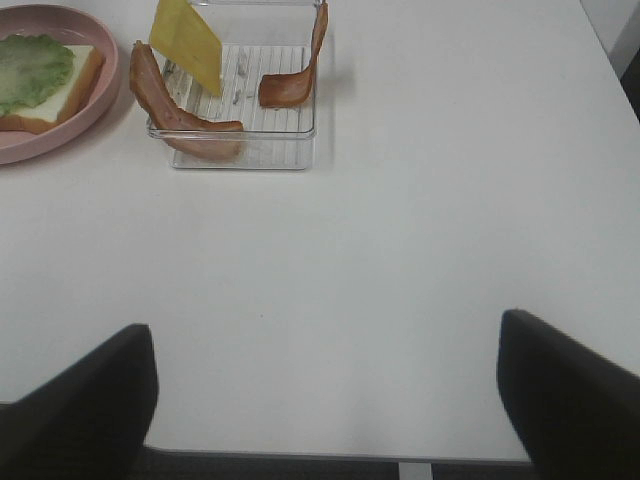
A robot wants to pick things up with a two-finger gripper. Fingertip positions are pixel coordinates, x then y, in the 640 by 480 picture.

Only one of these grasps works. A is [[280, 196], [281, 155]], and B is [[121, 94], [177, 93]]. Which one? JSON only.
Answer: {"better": "B", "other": "off_balance"}

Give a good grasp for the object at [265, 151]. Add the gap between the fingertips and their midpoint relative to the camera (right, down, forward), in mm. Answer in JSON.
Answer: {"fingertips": [[123, 93], [210, 93]], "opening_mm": 67, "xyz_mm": [-120, -99, 394]}

